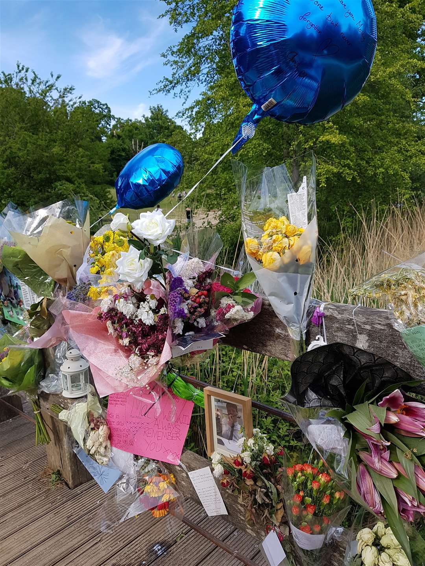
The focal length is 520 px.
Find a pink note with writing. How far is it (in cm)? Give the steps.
Location: (149, 423)
Edge pixels: (108, 408), (186, 434)
Apparent size = sqrt((186 - 108)^2 + (434 - 408)^2) = 82 px
Actual size ≈ 28.3 cm
Distance = focal length * actual size / apparent size = 520 * 28.3 / 82 = 179.5 cm
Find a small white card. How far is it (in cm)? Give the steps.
Location: (298, 205)
Edge pixels: (298, 227), (304, 176)
Apparent size = sqrt((304 - 298)^2 + (227 - 176)^2) = 51 px
Actual size ≈ 12.5 cm
Distance = focal length * actual size / apparent size = 520 * 12.5 / 51 = 127.5 cm
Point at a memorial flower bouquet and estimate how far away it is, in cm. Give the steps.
Location: (281, 236)
Edge pixels: (273, 168), (295, 356)
Apparent size = sqrt((295 - 273)^2 + (356 - 168)^2) = 189 px
Actual size ≈ 46.8 cm
Distance = focal length * actual size / apparent size = 520 * 46.8 / 189 = 128.8 cm
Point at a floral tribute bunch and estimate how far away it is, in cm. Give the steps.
Location: (255, 477)
Edge pixels: (239, 440), (284, 529)
Apparent size = sqrt((284 - 239)^2 + (529 - 440)^2) = 100 px
Actual size ≈ 29.2 cm
Distance = focal length * actual size / apparent size = 520 * 29.2 / 100 = 151.8 cm
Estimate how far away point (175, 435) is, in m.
1.75
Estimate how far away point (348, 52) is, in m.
1.26
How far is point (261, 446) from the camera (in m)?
1.56
